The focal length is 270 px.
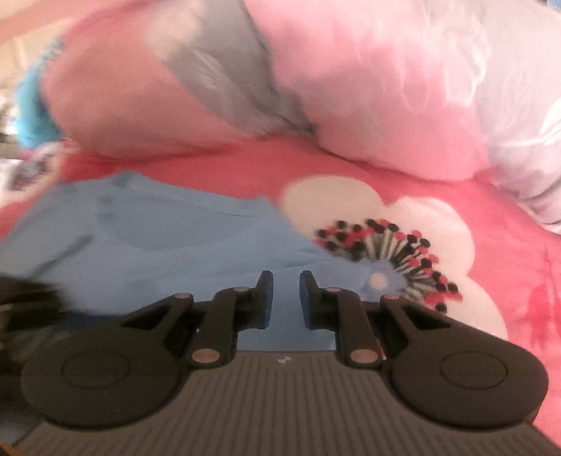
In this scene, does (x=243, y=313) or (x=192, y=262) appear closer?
(x=243, y=313)

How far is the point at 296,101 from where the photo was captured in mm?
257

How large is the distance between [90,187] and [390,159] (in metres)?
0.36

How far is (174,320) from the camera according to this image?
0.07 metres

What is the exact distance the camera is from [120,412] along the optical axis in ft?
0.11

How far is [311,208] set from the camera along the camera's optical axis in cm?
24.6

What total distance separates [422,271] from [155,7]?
1.437ft

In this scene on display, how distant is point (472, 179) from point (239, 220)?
247 mm

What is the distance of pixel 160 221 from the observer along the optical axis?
0.791ft

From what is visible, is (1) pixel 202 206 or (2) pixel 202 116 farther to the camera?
(2) pixel 202 116

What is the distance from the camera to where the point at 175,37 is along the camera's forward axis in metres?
0.23

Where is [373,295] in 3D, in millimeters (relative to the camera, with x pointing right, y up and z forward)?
(67, -49, 181)

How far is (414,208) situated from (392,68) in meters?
0.13

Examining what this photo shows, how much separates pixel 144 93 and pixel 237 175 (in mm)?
156

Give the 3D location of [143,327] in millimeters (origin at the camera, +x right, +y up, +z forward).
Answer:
(-42, -31, 70)

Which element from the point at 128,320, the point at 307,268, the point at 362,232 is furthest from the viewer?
the point at 362,232

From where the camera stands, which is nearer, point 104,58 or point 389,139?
point 389,139

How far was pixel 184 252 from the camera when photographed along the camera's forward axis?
0.682 ft

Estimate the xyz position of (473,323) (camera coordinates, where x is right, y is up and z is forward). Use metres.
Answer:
(0.142, -0.073, 0.152)

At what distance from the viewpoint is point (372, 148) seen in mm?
247

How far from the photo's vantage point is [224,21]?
216 millimetres

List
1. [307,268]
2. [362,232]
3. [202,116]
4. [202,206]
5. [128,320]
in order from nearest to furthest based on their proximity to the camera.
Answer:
[128,320] → [307,268] → [362,232] → [202,206] → [202,116]

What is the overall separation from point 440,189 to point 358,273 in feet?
0.48
